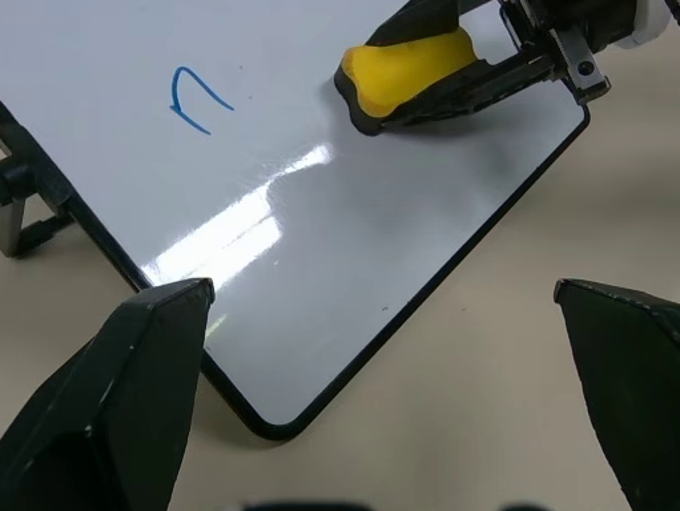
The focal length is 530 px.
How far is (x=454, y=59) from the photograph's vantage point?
0.782 ft

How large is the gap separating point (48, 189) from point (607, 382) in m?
0.166

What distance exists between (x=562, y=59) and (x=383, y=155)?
0.083 metres

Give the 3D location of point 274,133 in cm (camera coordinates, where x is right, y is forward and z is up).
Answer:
(-2.7, 21.5, 5.0)

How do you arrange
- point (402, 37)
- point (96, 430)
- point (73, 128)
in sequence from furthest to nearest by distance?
point (402, 37) > point (73, 128) > point (96, 430)

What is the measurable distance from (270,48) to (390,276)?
112 millimetres

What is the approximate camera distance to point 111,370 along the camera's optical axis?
0.065m

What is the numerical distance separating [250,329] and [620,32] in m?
0.196

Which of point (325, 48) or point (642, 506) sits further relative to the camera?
point (325, 48)

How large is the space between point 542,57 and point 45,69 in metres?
0.191

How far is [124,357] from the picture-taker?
6.6 centimetres

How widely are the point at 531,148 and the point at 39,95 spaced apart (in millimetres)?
233

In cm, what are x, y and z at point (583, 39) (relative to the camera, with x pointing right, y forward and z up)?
(9.9, 20.9, 8.8)

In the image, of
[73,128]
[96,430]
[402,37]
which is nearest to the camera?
[96,430]

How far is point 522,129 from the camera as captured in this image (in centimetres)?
28.5

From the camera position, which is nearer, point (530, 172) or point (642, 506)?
point (642, 506)

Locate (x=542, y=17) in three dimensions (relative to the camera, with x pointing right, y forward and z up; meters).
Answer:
(0.083, 0.213, 0.098)

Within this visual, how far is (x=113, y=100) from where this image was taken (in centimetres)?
18.9

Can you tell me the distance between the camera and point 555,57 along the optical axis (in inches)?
8.47

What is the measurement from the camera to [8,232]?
0.222 metres

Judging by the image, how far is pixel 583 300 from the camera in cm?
9.5

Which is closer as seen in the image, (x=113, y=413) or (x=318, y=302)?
(x=113, y=413)

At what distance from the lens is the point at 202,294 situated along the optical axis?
101mm
